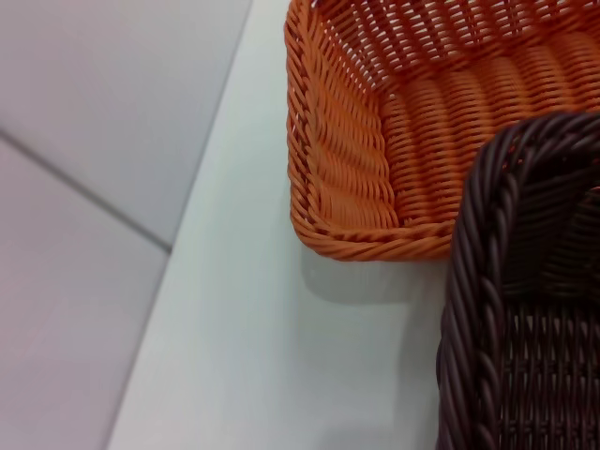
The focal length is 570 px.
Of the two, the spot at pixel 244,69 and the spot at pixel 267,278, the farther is the spot at pixel 244,69.
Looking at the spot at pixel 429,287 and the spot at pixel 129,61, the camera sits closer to the spot at pixel 429,287.
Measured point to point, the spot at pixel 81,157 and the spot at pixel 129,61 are 4 inches apart.
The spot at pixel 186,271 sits 19 inches from the camera.
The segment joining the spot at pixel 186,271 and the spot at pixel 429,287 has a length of 8 inches.
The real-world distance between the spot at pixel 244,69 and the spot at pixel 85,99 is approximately 7 inches.
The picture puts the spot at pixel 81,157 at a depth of 16 inches.
